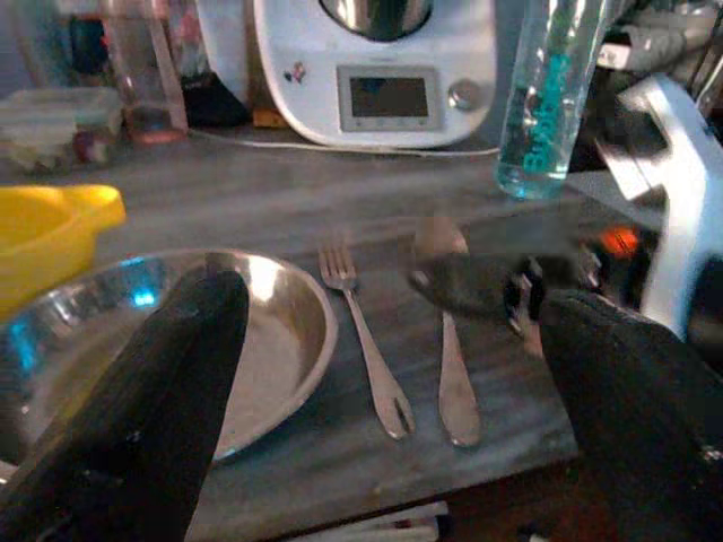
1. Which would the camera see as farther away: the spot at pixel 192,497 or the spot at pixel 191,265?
Looks like the spot at pixel 191,265.
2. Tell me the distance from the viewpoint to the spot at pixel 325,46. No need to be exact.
Maybe 53 cm.
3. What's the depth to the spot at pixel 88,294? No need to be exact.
Its depth is about 24 cm.
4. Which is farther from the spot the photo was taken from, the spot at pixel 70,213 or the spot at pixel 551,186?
The spot at pixel 551,186.
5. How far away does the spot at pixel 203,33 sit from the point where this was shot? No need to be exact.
Depth: 61 cm.
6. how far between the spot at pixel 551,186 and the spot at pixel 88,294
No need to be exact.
Roughly 40 cm in a straight line.
